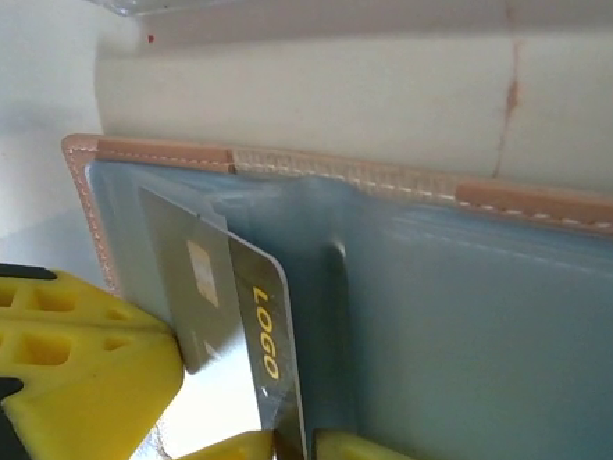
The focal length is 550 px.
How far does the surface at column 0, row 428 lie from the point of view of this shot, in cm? ~9.3cm.
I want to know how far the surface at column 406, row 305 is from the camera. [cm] ~7.7cm.
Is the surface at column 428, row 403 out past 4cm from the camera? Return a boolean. True
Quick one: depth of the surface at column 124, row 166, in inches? ~4.4in.
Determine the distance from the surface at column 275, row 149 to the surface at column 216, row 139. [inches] ~0.6in.
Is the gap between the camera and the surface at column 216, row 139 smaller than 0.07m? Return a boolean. False
